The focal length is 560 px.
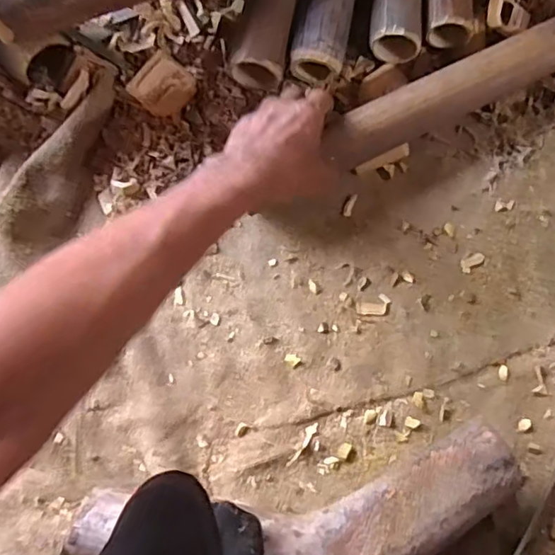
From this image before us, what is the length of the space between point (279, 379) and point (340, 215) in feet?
0.586

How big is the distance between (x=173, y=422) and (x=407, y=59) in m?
0.445

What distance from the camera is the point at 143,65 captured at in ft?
1.940

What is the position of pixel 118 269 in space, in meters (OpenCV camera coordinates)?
(-0.093, -0.006, 0.348)

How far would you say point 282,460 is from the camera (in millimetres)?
549

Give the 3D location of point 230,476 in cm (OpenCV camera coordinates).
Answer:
(-4.1, 18.2, 55.0)

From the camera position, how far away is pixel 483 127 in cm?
59.0

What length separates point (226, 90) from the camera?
611 mm

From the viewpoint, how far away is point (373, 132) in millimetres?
548

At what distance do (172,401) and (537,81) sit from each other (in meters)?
0.512

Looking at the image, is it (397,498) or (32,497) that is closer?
(397,498)

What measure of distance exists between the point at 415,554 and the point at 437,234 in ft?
0.958

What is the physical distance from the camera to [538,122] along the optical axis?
0.587m

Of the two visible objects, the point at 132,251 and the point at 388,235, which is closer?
the point at 132,251

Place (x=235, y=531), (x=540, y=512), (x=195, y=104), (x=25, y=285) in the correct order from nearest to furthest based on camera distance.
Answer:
(x=25, y=285)
(x=235, y=531)
(x=540, y=512)
(x=195, y=104)

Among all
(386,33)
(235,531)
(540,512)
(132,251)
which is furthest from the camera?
(386,33)

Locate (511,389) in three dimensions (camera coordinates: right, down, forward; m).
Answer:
(0.229, 0.109, 0.541)

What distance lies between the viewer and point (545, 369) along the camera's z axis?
541 millimetres

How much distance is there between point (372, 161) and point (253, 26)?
18.6 centimetres

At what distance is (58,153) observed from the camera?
22.96 inches

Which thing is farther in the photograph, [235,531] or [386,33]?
[386,33]

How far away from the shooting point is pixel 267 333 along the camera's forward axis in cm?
57.6
